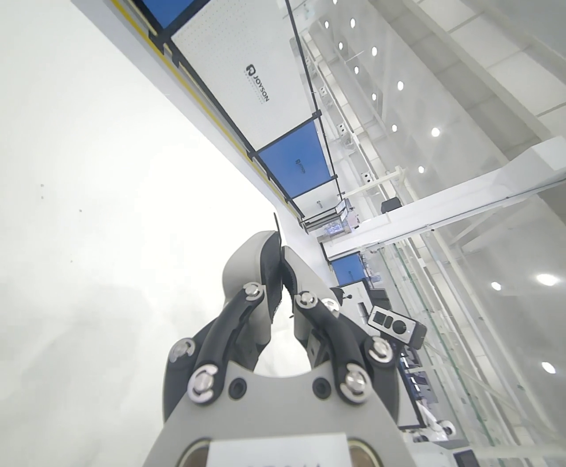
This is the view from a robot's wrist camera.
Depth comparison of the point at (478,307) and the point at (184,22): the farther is the point at (478,307).
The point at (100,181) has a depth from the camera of 0.21m.
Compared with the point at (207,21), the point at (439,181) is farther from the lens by 2.97m.
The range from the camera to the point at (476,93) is 3.22m.
